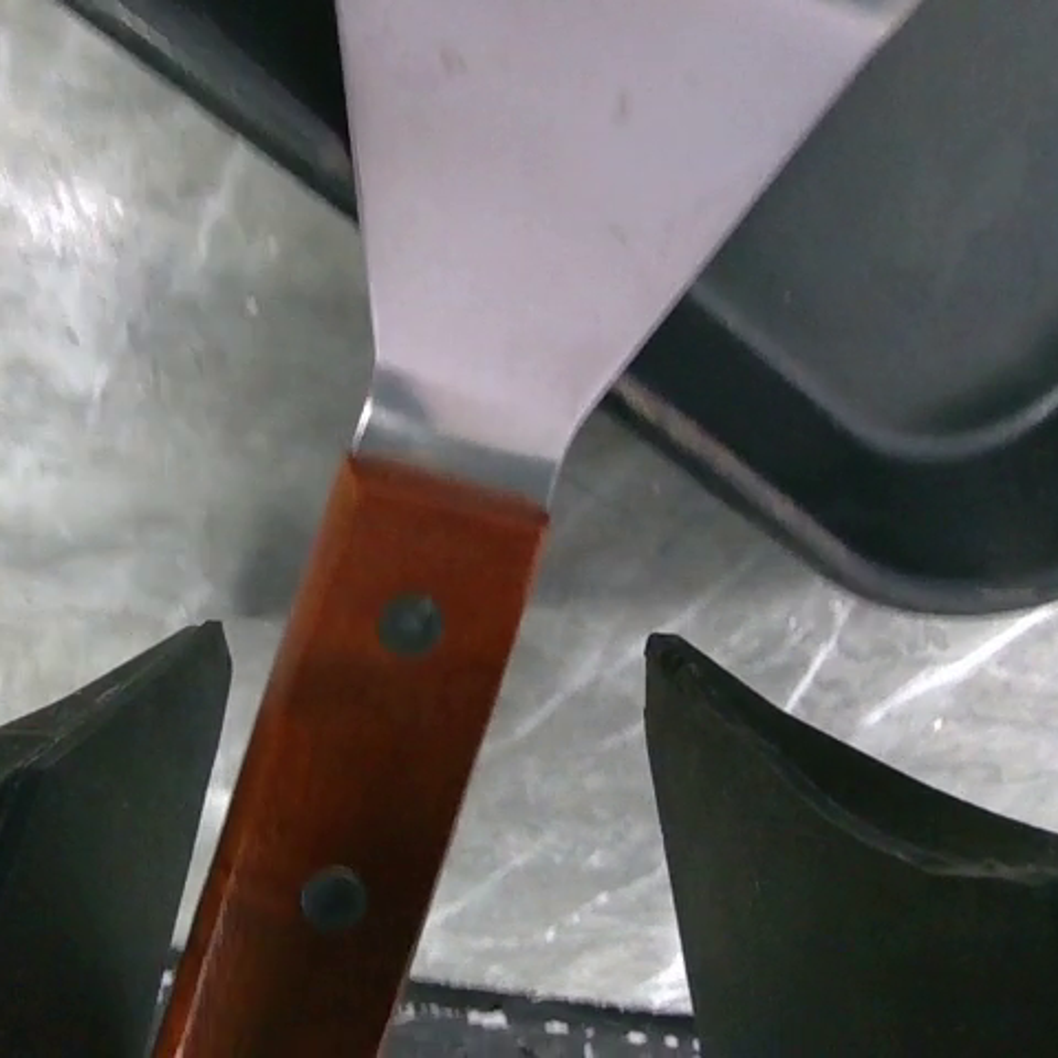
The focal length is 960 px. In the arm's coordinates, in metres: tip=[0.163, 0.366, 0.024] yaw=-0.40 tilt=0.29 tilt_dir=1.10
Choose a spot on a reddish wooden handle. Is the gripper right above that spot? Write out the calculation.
Reddish wooden handle: pixel (419, 571)
Spot straight below the gripper: (430, 644)
Error right in the picture ≈ -0.001 m
Error up in the picture ≈ 0.030 m
Picture right, in the arm's axes = (cos(yaw), sin(yaw)) = (cos(-0.40), sin(-0.40)) = (0.921, -0.389)
Picture up, in the arm's axes = (-sin(yaw), cos(yaw)) = (0.389, 0.921)
Move = error right · picture right + error up · picture up = -0.001 · (0.921, -0.389) + 0.030 · (0.389, 0.921) = (0.011, 0.028) m
New position = tip + move = (0.163, 0.366) + (0.011, 0.028) = (0.174, 0.394) m
Distance to move = √(0.011² + 0.028²) = 0.030 m
Lined up (within 0.02 m)? 0.030 ≥ 0.02, so no
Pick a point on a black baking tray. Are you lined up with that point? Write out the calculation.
Black baking tray: pixel (1023, 329)
Spot straight below the gripper: (430, 644)
Error right in the picture ≈ 0.087 m
Error up in the picture ≈ 0.046 m
Picture right, in the arm's axes = (cos(yaw), sin(yaw)) = (cos(-0.40), sin(-0.40)) = (0.921, -0.389)
Picture up, in the arm's axes = (-sin(yaw), cos(yaw)) = (0.389, 0.921)
Move = error right · picture right + error up · picture up = 0.087 · (0.921, -0.389) + 0.046 · (0.389, 0.921) = (0.098, 0.009) m
New position = tip + move = (0.163, 0.366) + (0.098, 0.009) = (0.261, 0.375) m
Distance to move = √(0.098² + 0.009²) = 0.098 m
Lined up (within 0.02 m)? 0.098 ≥ 0.02, so no
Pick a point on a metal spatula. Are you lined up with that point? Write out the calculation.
Metal spatula: pixel (576, 126)
Spot straight below the gripper: (430, 644)
Error right in the picture ≈ 0.015 m
Error up in the picture ≈ 0.080 m
Picture right, in the arm's axes = (cos(yaw), sin(yaw)) = (cos(-0.40), sin(-0.40)) = (0.921, -0.389)
Picture up, in the arm's axes = (-sin(yaw), cos(yaw)) = (0.389, 0.921)
Move = error right · picture right + error up · picture up = 0.015 · (0.921, -0.389) + 0.080 · (0.389, 0.921) = (0.045, 0.068) m
New position = tip + move = (0.163, 0.366) + (0.045, 0.068) = (0.208, 0.434) m
Distance to move = √(0.045² + 0.068²) = 0.082 m
Lined up (within 0.02 m)? 0.082 ≥ 0.02, so no
